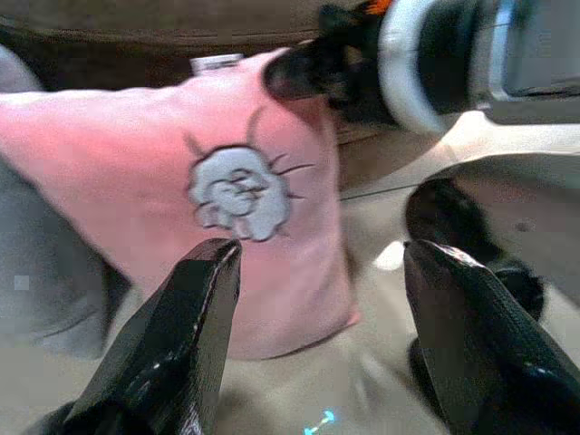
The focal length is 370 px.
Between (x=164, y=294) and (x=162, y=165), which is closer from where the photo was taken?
(x=164, y=294)

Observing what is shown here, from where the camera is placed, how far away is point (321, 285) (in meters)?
0.387

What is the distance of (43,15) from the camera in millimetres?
270

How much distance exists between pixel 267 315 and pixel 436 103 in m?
0.307

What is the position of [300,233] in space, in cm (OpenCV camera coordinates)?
(0.5, 1.3, 31.9)

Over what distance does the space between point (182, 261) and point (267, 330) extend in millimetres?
373

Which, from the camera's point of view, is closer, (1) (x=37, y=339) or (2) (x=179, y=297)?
(2) (x=179, y=297)

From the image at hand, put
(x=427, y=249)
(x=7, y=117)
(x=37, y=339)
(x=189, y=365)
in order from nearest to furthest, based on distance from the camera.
1. (x=189, y=365)
2. (x=427, y=249)
3. (x=7, y=117)
4. (x=37, y=339)

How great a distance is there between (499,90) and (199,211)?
0.697ft

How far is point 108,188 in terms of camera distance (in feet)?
0.835

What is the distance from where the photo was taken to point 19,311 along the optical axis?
1.279 feet

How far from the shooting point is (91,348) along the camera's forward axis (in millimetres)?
496

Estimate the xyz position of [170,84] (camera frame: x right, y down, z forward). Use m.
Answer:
(-0.104, -0.113, 0.309)

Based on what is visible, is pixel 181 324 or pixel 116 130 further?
pixel 116 130

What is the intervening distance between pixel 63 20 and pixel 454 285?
0.325m

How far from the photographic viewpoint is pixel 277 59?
0.224 m

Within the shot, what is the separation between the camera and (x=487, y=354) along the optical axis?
64 mm

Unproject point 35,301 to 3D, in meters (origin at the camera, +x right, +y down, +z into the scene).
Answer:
(-0.280, 0.090, 0.397)

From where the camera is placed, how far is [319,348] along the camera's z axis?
554 millimetres

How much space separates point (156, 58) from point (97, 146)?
0.313 ft

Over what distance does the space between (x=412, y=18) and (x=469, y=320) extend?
118 mm

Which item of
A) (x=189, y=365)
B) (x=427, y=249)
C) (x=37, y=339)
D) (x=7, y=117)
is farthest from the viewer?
(x=37, y=339)

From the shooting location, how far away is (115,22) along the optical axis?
10.68 inches
